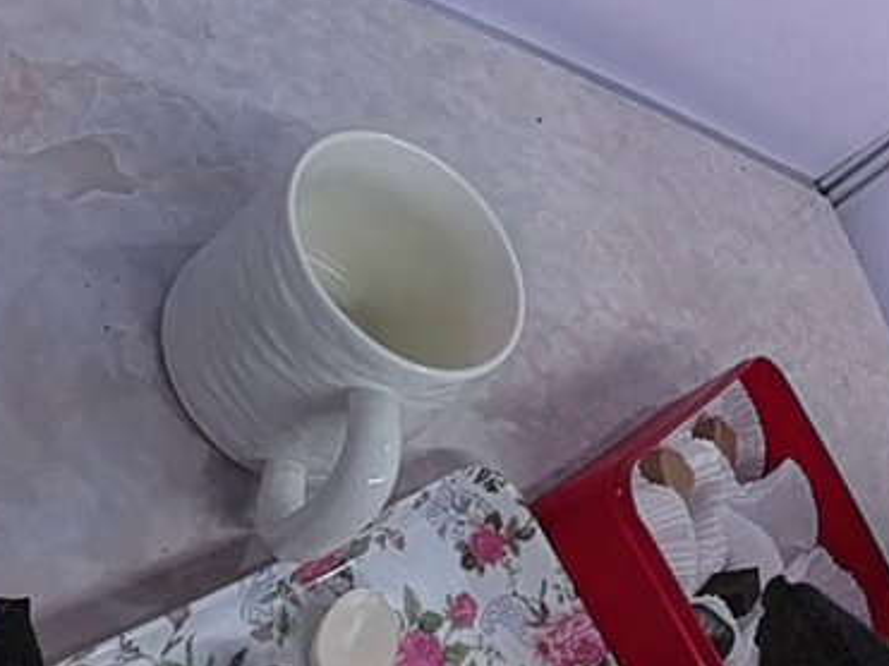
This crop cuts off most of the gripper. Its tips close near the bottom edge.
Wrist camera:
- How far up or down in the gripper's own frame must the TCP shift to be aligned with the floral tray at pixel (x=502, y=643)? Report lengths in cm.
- Down 18.0 centimetres
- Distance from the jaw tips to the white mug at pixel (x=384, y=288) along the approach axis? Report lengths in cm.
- 20.6 centimetres
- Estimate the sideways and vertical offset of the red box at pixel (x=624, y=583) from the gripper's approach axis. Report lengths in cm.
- Right 8.8 centimetres, down 16.2 centimetres
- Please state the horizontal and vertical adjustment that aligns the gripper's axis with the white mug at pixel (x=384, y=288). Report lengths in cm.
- Left 0.2 centimetres, down 6.7 centimetres
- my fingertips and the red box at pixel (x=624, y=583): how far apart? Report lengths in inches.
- 9.2 inches
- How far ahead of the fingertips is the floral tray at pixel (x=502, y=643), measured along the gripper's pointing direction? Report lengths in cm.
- 13.1 centimetres
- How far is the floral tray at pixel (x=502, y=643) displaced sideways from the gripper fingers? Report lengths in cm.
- Right 4.1 centimetres
